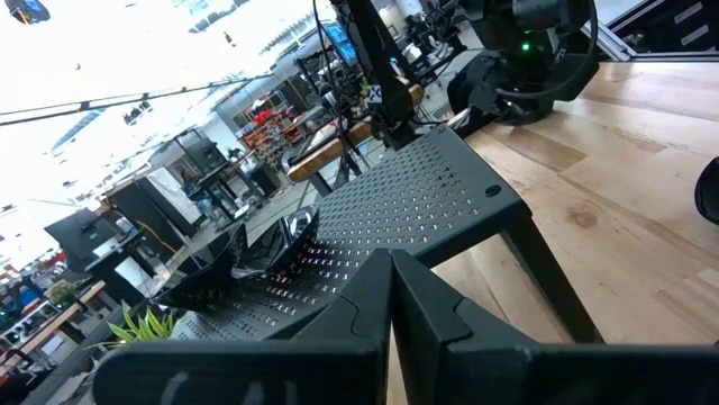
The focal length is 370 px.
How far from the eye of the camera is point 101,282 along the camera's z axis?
121.56 inches

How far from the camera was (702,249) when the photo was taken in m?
0.259

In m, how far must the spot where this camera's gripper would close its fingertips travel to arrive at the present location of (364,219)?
0.186

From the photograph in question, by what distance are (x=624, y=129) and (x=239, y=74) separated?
181.72 inches

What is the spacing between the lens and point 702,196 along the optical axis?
0.898ft

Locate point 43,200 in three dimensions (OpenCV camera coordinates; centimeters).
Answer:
(-325.1, -5.6, 366.0)

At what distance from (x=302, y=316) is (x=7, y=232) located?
4.389m

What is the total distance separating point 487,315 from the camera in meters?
0.068

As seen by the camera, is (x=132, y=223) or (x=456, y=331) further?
(x=132, y=223)

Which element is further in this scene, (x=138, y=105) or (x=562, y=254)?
(x=138, y=105)

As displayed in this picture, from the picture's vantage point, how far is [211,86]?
437.8 cm

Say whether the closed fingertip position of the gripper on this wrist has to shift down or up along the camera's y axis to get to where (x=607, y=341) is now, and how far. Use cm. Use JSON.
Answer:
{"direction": "down", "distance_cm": 7.3}

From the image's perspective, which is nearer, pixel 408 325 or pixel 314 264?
pixel 408 325

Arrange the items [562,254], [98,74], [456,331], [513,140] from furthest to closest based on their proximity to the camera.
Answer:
[98,74] → [513,140] → [562,254] → [456,331]

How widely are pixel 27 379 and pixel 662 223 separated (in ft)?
11.472

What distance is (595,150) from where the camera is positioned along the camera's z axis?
1.432 feet

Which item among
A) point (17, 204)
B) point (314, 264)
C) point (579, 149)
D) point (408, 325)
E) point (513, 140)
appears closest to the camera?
point (408, 325)

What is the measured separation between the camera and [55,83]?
142.91 inches

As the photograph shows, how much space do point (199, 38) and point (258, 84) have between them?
2.649 feet

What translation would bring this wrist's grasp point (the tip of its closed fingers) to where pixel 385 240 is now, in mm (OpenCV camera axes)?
(6, 5, 147)

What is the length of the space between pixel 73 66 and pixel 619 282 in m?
4.870

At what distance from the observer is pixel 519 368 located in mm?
39

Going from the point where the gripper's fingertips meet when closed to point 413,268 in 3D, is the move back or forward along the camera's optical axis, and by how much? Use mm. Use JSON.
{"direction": "back", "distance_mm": 19}

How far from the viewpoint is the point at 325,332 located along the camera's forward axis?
60mm

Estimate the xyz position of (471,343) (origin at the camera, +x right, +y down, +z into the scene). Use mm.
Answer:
(17, 21, 57)

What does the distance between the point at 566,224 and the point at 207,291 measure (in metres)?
0.362

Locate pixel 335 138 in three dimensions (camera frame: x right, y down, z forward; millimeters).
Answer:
(-145, -355, 1927)
